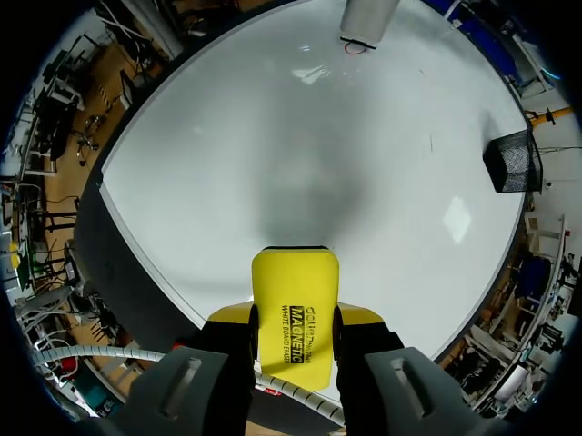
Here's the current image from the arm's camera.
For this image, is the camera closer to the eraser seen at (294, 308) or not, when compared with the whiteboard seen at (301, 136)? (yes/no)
yes

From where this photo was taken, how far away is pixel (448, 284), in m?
Measured from the camera, pixel (448, 284) is 0.183 m away.

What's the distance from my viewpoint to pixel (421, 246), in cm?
Pixel (421, 246) has a depth from the camera of 17.9 cm.

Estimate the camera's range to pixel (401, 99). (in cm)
The depth of pixel (401, 99) is 16.9 cm.

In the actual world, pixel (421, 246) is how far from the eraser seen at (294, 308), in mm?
In the real scene, pixel (421, 246) and the eraser seen at (294, 308) are separated by 162 mm, point to point.

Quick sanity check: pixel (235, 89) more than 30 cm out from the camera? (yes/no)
no

